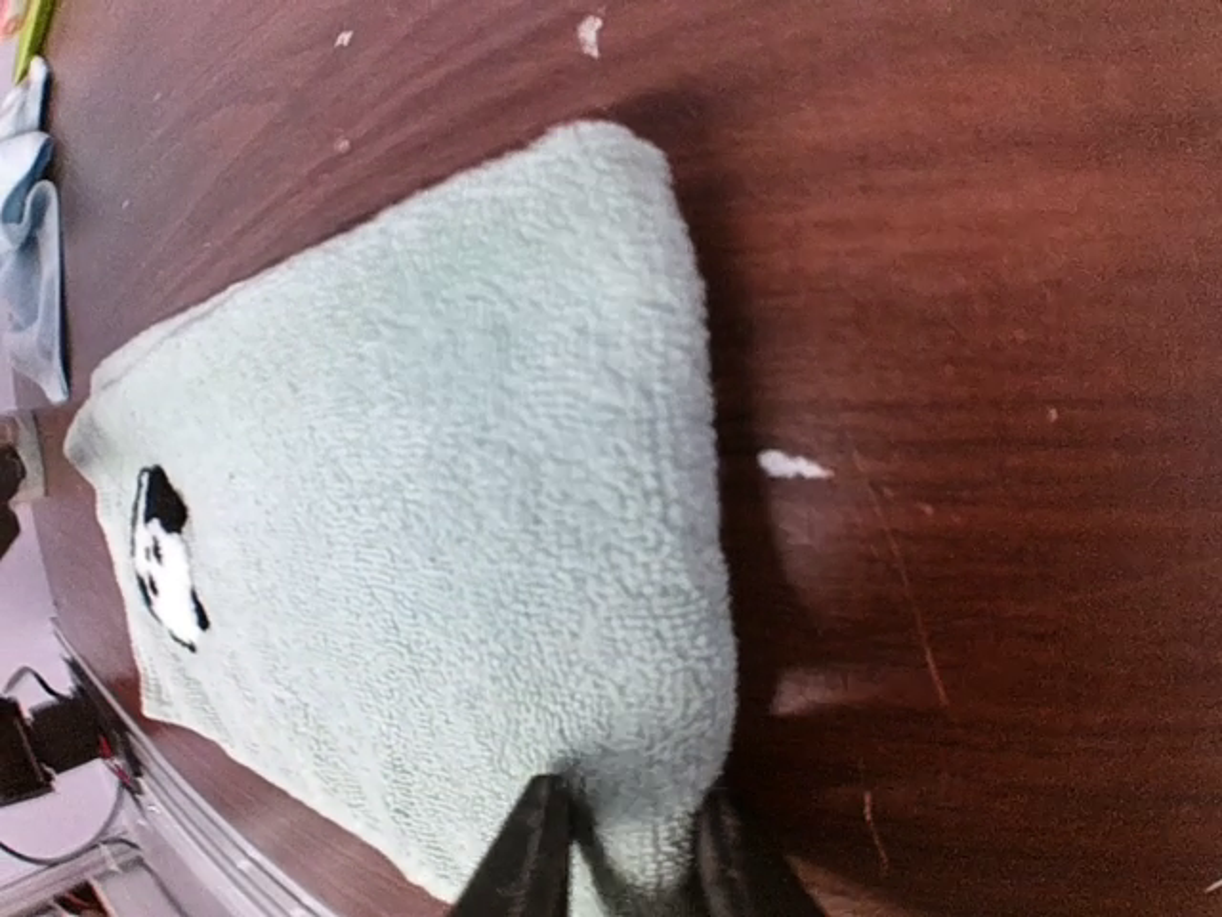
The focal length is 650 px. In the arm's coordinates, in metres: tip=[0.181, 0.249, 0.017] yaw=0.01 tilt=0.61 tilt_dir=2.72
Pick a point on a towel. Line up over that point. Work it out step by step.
Towel: at (405, 476)
Spot straight below the gripper: (631, 801)
Gap right in the picture: about -0.039 m
Gap up in the picture: about 0.049 m
Picture right, in the arm's axes = (cos(yaw), sin(yaw)) = (cos(0.01), sin(0.01)) = (1.000, 0.010)
Picture up, in the arm's axes = (-sin(yaw), cos(yaw)) = (-0.010, 1.000)
Move = gap right * picture right + gap up * picture up = -0.039 * (1.000, 0.010) + 0.049 * (-0.010, 1.000) = (-0.039, 0.049) m
Target = tip + move = (0.181, 0.249) + (-0.039, 0.049) = (0.142, 0.298) m
Length of the move = sqrt((-0.039)^2 + 0.049^2) = 0.063 m
Lined up before moving (within 0.02 m)? 0.063 >= 0.02, so no
